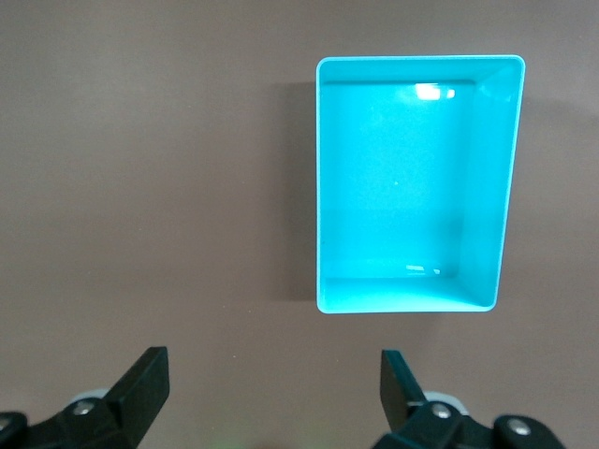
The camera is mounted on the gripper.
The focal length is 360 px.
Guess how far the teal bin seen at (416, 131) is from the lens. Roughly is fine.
53 cm

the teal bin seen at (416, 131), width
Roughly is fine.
26 cm

